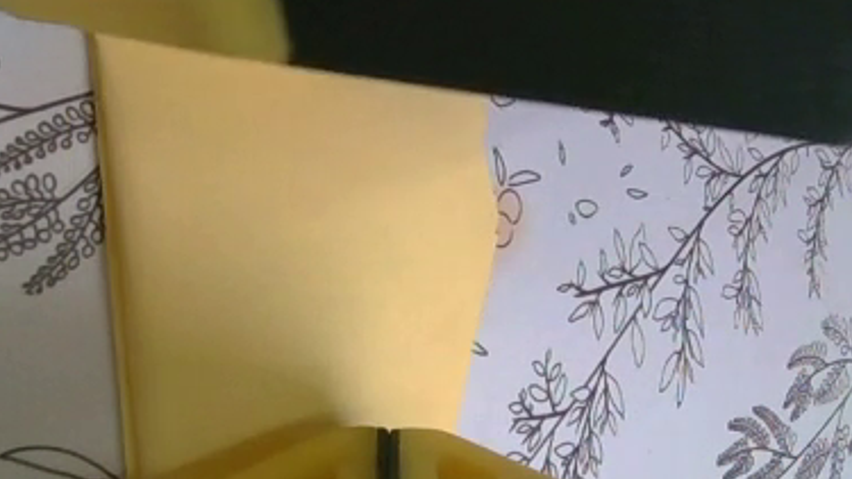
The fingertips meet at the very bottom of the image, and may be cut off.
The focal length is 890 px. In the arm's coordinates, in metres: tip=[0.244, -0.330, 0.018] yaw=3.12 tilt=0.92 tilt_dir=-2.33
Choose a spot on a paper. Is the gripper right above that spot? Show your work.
Paper: at (296, 264)
Where the gripper would land: (341, 463)
Offset right in the picture ≈ -0.010 m
Offset up in the picture ≈ 0.022 m
Picture right, in the arm's axes = (cos(yaw), sin(yaw)) = (cos(3.12), sin(3.12)) = (-1.000, 0.022)
Picture up, in the arm's axes = (-sin(yaw), cos(yaw)) = (-0.022, -1.000)
Move = offset right × picture right + offset up × picture up = -0.010 × (-1.000, 0.022) + 0.022 × (-0.022, -1.000) = (0.010, -0.022) m
Target = tip + move = (0.244, -0.330) + (0.010, -0.022) = (0.254, -0.352) m
Distance to move = √(0.010² + (-0.022)²) = 0.024 m
Lined up (within 0.02 m)? 0.024 ≥ 0.02, so no
